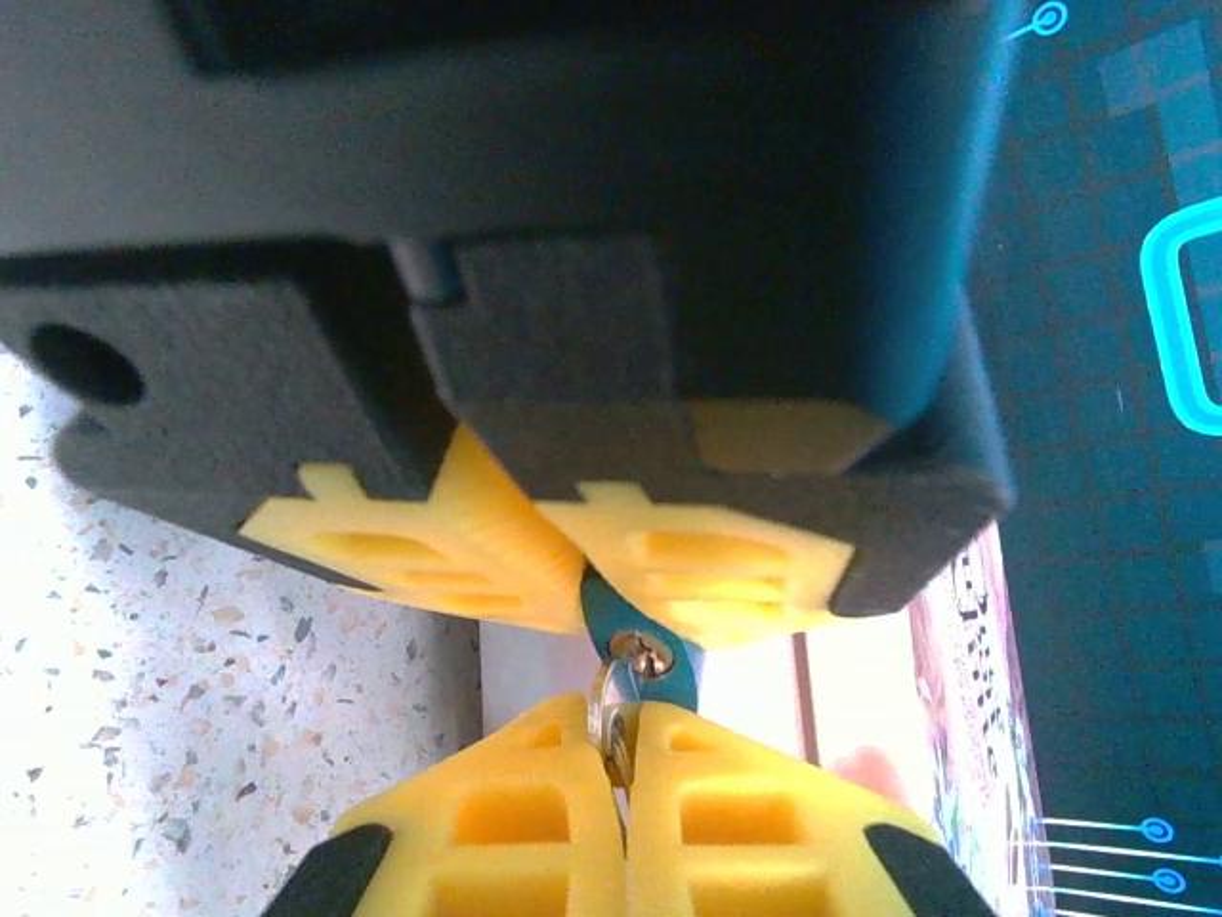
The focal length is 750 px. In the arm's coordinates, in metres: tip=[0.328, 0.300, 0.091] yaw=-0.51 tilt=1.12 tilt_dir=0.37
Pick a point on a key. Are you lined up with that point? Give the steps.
Key: at (615, 711)
Spot straight below the gripper: (287, 733)
Offset right in the picture ≈ -0.010 m (measured parallel to the ground, though from here the point appears right of the landing spot)
Offset up in the picture ≈ 0.004 m
Picture right, in the arm's axes = (cos(yaw), sin(yaw)) = (cos(-0.51), sin(-0.51)) = (0.873, -0.488)
Picture up, in the arm's axes = (-sin(yaw), cos(yaw)) = (0.488, 0.873)
Move = offset right · picture right + offset up · picture up = -0.010 · (0.873, -0.488) + 0.004 · (0.488, 0.873) = (-0.007, 0.008) m
New position = tip + move = (0.328, 0.300) + (-0.007, 0.008) = (0.321, 0.308) m
Distance to move = √((-0.007)² + 0.008²) = 0.011 m
Lined up (within 0.02 m)? 0.011 < 0.02, so yes
